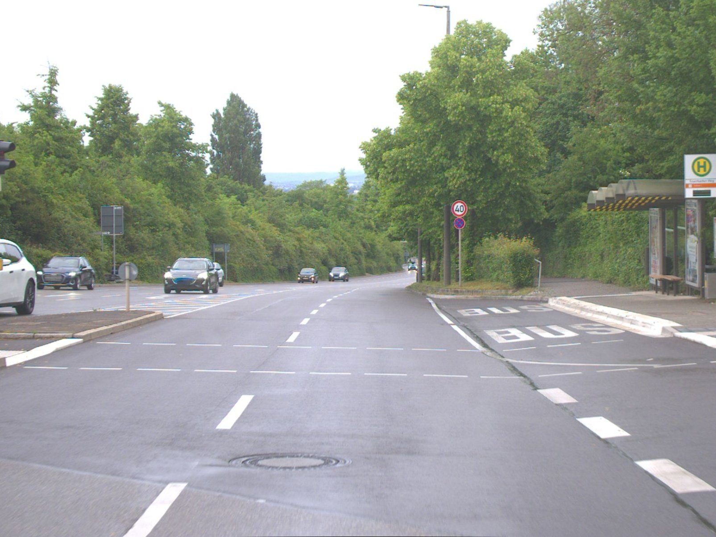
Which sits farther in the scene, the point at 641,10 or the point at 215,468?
the point at 641,10

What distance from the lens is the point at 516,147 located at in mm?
56398

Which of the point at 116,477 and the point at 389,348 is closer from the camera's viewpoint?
the point at 116,477

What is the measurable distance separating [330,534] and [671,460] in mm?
3998

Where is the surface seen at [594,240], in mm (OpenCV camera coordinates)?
(8894, -1033, 57638)

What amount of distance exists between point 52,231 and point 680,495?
2731 inches

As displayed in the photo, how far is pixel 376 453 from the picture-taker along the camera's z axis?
1141 cm

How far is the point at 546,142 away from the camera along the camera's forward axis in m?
56.7

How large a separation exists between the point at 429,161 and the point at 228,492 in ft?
159

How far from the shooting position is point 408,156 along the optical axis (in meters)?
57.6

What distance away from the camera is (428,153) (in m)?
57.6

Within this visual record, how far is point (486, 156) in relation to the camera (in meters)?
57.2

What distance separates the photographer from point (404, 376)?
18741 mm

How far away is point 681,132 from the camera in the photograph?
34.5m

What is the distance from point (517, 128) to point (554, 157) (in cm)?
176

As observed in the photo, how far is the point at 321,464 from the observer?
1102 cm

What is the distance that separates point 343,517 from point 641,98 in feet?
97.8

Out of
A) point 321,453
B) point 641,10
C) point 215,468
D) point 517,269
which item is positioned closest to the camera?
point 215,468

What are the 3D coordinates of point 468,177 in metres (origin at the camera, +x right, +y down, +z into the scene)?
(4.07, -3.34, 56.60)

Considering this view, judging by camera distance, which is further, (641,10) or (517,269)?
(517,269)

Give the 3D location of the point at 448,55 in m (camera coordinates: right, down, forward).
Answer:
(3.49, -8.22, 59.52)

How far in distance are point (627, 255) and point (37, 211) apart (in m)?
36.3

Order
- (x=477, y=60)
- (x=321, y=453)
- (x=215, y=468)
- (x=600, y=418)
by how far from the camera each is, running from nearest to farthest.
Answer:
(x=215, y=468) < (x=321, y=453) < (x=600, y=418) < (x=477, y=60)
